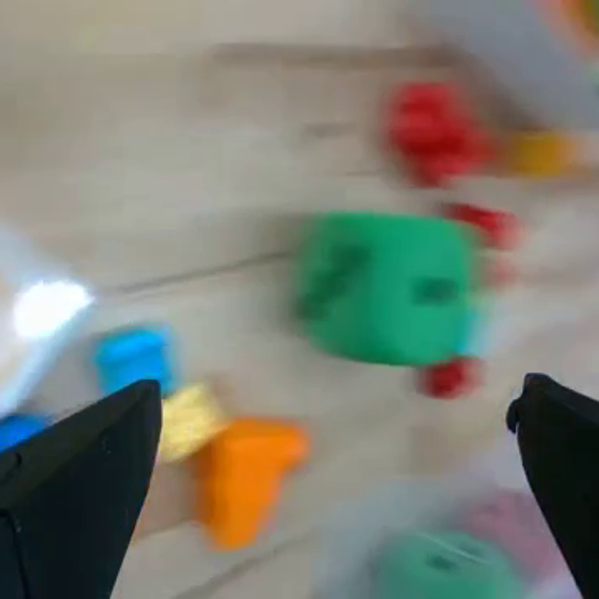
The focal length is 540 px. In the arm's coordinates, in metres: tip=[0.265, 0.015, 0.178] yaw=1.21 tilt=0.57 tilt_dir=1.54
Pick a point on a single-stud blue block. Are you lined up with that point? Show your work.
Single-stud blue block: pixel (133, 348)
Spot straight below the gripper: (109, 285)
Offset right in the image: about 0.006 m
Offset up in the image: about -0.029 m
Image right, in the arm's axes = (cos(yaw), sin(yaw)) = (cos(1.21), sin(1.21)) = (0.353, 0.936)
Image up, in the arm's axes = (-sin(yaw), cos(yaw)) = (-0.936, 0.353)
Move = offset right * image right + offset up * image up = 0.006 * (0.353, 0.936) + (-0.029) * (-0.936, 0.353) = (0.029, -0.005) m
Goal = tip + move = (0.265, 0.015) + (0.029, -0.005) = (0.294, 0.010) m
Distance to move = sqrt(0.029^2 + (-0.005)^2) = 0.029 m
Lined up (within 0.02 m)? 0.029 >= 0.02, so no
